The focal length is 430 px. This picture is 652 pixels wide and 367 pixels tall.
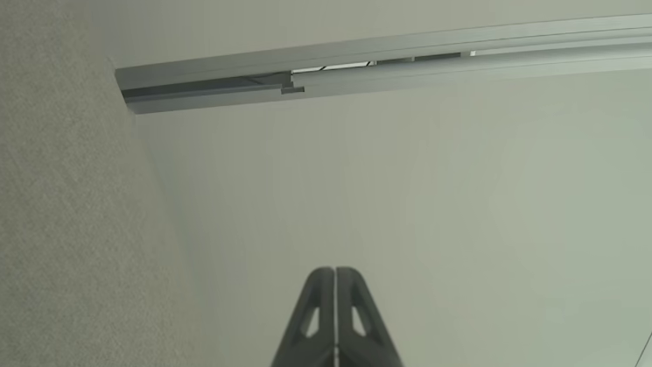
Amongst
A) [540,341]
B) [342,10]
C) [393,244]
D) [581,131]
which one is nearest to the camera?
[342,10]

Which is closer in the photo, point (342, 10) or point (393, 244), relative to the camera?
point (342, 10)

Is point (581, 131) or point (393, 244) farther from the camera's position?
point (393, 244)

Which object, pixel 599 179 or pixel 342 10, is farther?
pixel 599 179

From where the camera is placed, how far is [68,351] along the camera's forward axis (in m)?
0.222

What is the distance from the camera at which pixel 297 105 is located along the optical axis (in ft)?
2.249

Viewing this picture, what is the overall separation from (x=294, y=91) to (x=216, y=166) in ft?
0.593

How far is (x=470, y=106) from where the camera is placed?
0.696 metres

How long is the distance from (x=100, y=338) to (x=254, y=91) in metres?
0.480

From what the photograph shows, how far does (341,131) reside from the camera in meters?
0.709

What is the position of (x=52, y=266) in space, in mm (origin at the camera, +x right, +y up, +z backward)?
(-144, -44, -225)

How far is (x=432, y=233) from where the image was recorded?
80.4cm

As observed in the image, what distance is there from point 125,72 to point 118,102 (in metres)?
0.301

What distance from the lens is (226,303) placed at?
2.852ft

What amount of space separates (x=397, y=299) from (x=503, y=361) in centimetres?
35.1

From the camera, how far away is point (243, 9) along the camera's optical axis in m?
0.610

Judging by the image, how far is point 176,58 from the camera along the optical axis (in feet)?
2.093

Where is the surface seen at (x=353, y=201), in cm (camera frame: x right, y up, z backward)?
(4.9, -3.1, -76.8)

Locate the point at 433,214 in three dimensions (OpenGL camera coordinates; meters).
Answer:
(0.198, -0.055, -0.786)

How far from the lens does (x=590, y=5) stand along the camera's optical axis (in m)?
0.621

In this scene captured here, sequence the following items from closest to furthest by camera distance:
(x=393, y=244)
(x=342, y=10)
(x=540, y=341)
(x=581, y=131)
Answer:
(x=342, y=10) → (x=581, y=131) → (x=393, y=244) → (x=540, y=341)

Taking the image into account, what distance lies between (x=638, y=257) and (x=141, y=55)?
96.9 centimetres

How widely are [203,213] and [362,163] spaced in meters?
0.293
